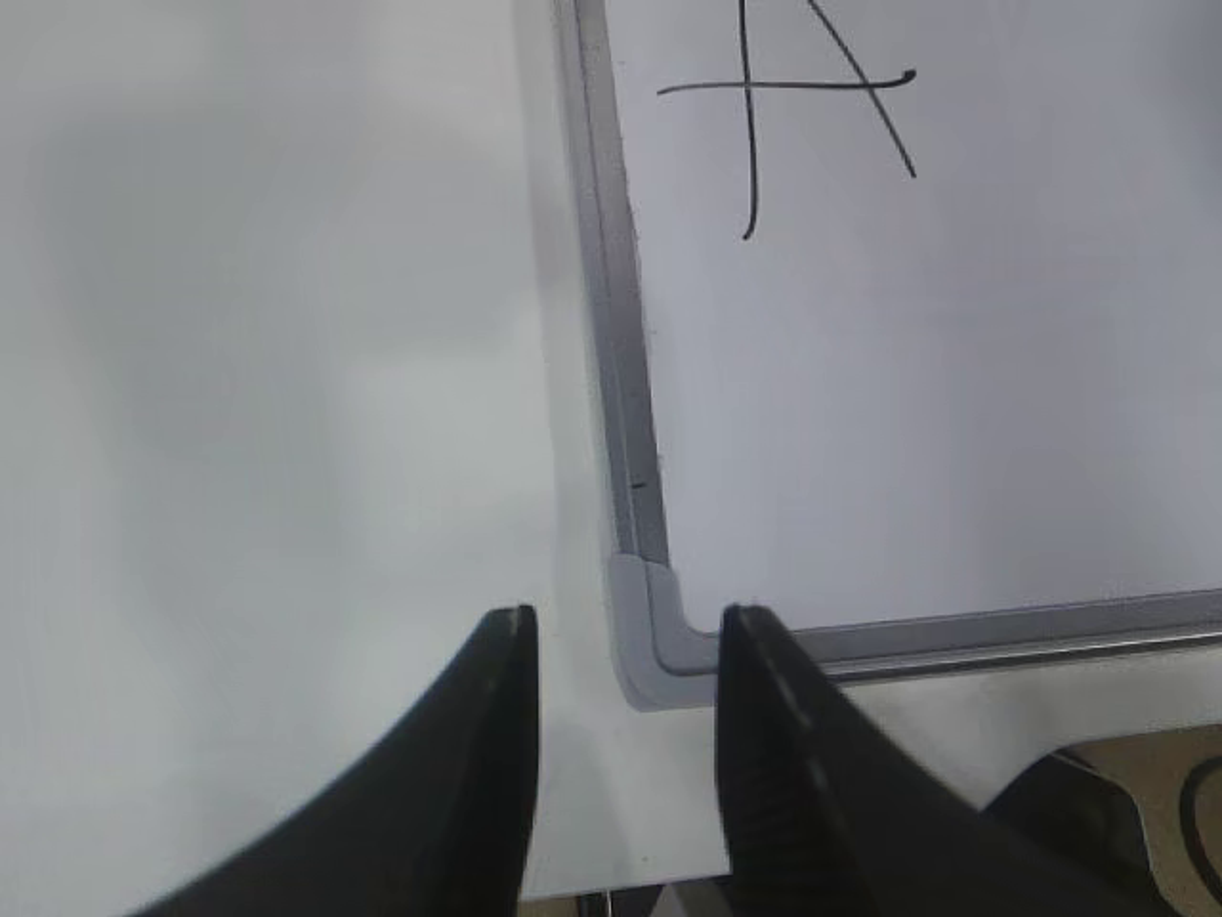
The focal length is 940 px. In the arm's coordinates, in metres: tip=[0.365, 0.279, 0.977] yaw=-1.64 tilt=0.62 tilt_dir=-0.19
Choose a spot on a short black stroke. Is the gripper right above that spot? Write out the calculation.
Short black stroke: pixel (863, 85)
Spot straight below the gripper: (567, 678)
Offset right in the picture ≈ 0.123 m
Offset up in the picture ≈ 0.246 m
Picture right, in the arm's axes = (cos(yaw), sin(yaw)) = (cos(-1.64), sin(-1.64)) = (-0.069, -0.998)
Picture up, in the arm's axes = (-sin(yaw), cos(yaw)) = (0.998, -0.069)
Move = offset right × picture right + offset up × picture up = 0.123 × (-0.069, -0.998) + 0.246 × (0.998, -0.069) = (0.237, -0.140) m
Goal = tip + move = (0.365, 0.279) + (0.237, -0.140) = (0.602, 0.139) m
Distance to move = √(0.237² + (-0.140)²) = 0.275 m
Lined up (within 0.02 m)? 0.275 ≥ 0.02, so no
